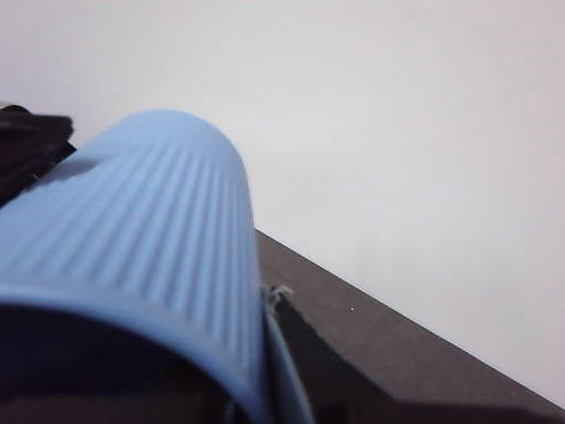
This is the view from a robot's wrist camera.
Input: How far from the camera would you say the surface at (364, 294) is?
Output: 867 millimeters.
Input: depth of the surface at (168, 242)
Output: 98 millimeters.
Input: Work out how far the surface at (83, 234) is from the camera's viewpoint.
Output: 90 millimeters.
Input: How far away does the surface at (322, 222) sit from the point where this was shot?
Output: 881 millimeters.
Input: How far away does the surface at (216, 22) sit from the point where this was shot?
Output: 833 millimeters.
Input: distance camera the surface at (495, 356)
Output: 805 millimeters.
Input: Give me the range from the camera to the surface at (500, 198).
Output: 710 millimeters.
Input: I want to know how far the surface at (168, 242) is from the surface at (364, 294).
Output: 798 millimeters.
